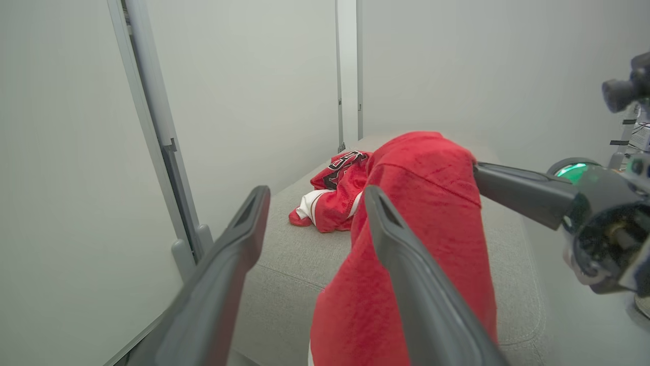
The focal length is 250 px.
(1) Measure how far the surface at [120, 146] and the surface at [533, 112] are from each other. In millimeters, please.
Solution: 1454mm
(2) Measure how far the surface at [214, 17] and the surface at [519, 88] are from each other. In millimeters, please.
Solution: 1200mm
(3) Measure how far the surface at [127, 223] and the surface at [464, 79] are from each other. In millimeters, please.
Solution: 1333mm
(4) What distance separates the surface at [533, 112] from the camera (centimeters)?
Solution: 104.9cm
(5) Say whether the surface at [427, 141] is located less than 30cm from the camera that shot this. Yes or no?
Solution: yes
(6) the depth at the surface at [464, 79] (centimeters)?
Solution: 111.2cm
